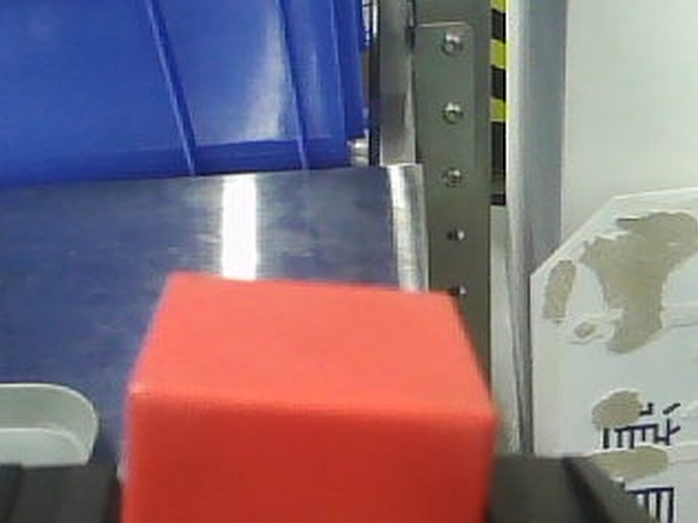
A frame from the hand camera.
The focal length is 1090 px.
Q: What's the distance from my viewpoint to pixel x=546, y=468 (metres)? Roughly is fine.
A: 0.11 metres
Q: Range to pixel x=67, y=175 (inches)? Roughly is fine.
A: 25 inches
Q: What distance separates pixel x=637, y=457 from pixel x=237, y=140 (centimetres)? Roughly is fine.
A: 52 centimetres
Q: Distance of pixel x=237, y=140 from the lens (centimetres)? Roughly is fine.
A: 61 centimetres
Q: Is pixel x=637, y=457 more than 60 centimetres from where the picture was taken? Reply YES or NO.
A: YES
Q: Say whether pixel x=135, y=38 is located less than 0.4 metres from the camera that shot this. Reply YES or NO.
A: NO
